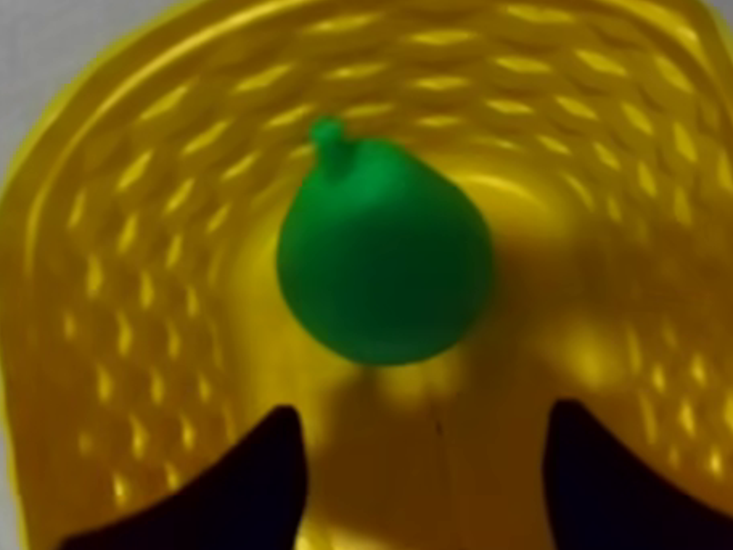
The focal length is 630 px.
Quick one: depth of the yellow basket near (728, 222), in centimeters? approx. 13.2 centimeters
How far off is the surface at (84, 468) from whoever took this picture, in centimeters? approx. 13.8 centimeters
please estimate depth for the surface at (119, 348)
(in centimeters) approx. 16.4 centimeters
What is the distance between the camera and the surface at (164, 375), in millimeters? approx. 181 millimeters
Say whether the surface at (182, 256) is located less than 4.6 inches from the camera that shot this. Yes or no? no
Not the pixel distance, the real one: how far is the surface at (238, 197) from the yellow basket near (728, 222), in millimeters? approx. 151 millimeters
